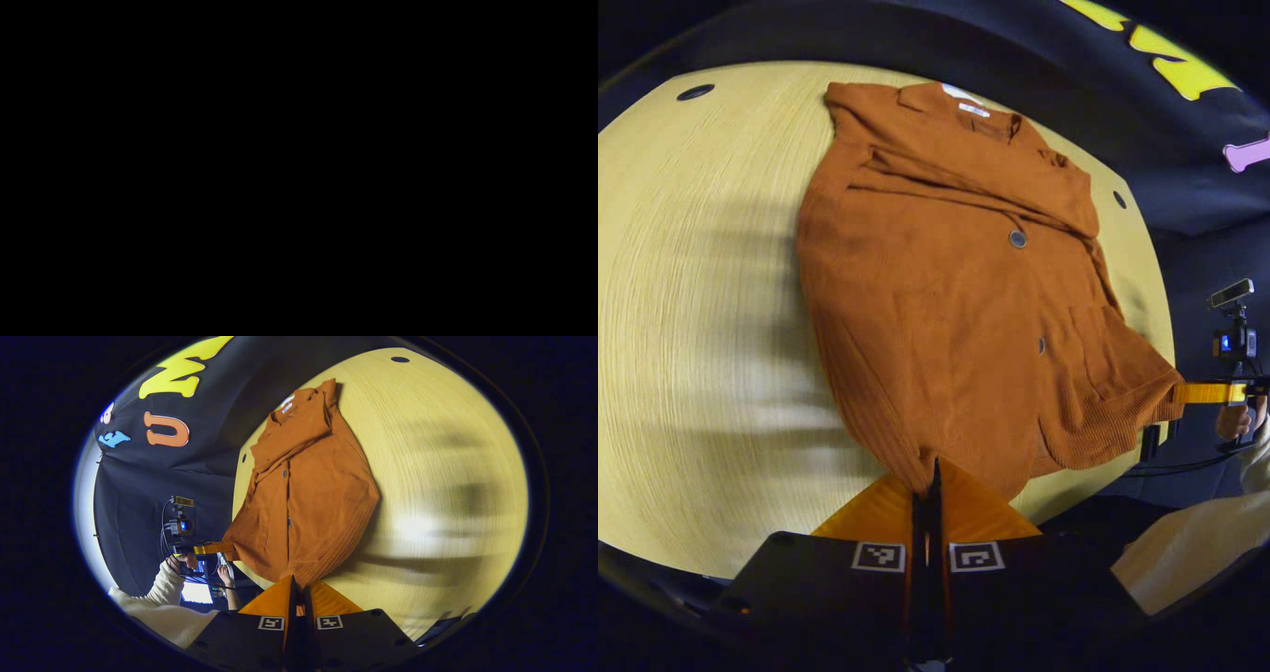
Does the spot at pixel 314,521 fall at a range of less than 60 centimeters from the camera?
Yep

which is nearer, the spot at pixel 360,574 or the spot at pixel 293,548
spot at pixel 360,574

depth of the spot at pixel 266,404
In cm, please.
48.1

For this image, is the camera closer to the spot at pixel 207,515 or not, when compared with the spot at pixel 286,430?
Nope

